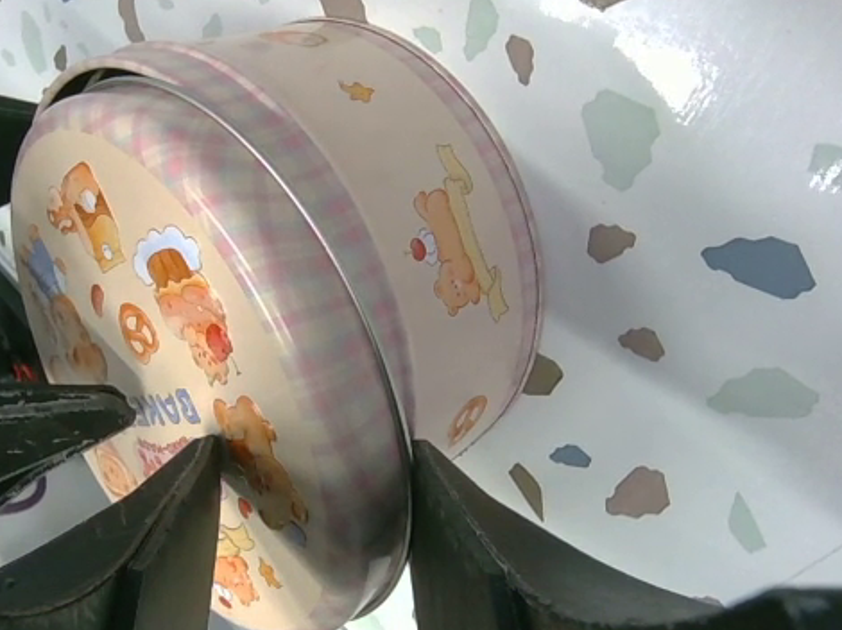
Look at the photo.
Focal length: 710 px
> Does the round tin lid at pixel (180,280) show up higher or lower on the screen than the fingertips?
Higher.
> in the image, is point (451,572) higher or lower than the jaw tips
Lower.
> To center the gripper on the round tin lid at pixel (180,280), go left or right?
Left.
